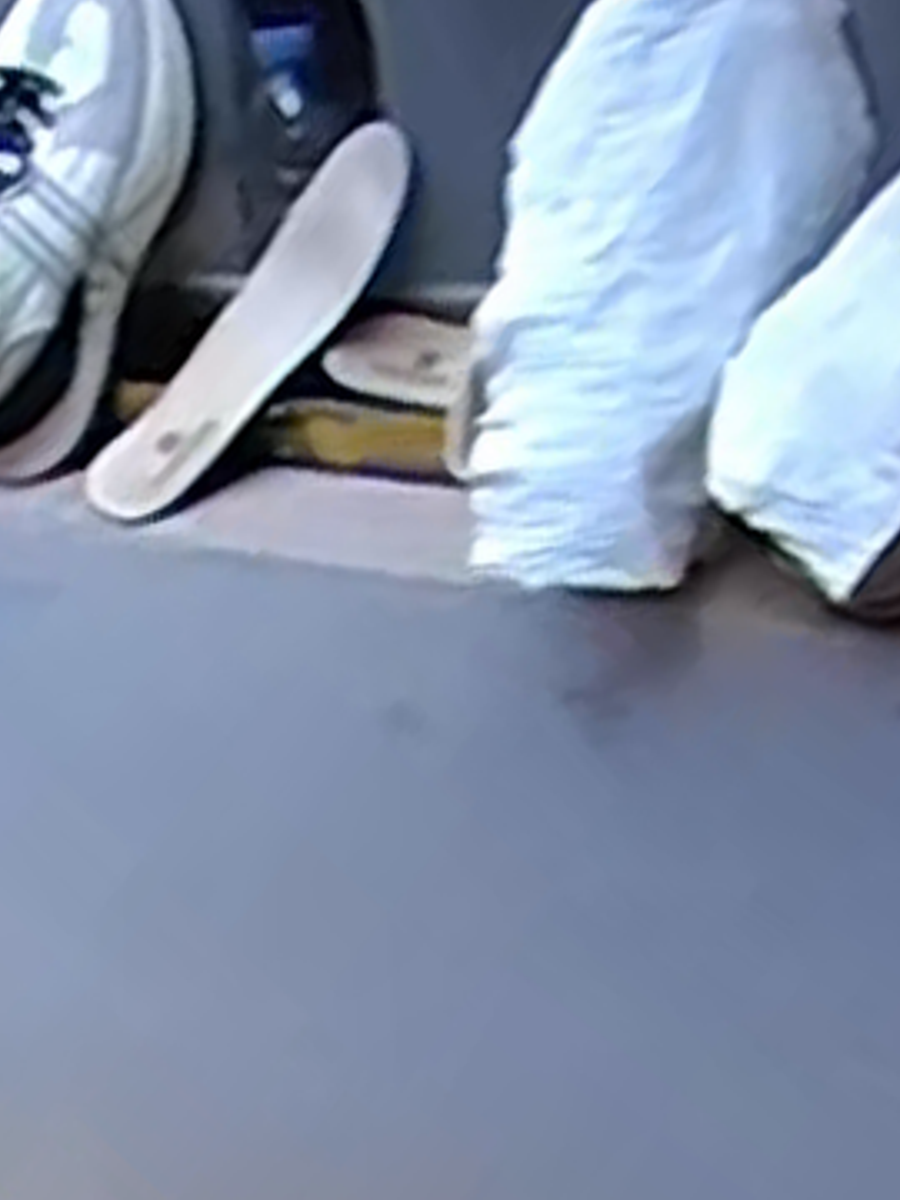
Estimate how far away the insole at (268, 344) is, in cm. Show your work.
Edge pixels: (409, 142), (118, 522)
Actual size ~ 24.2 cm
Size in pixels = sqrt((409 - 118)**2 + (522 - 142)**2) = 479 px
Focal length ~ 2340 px
Depth = focal length * actual size / size in pixels = 2340 * 24.2 / 479 = 118.2 cm
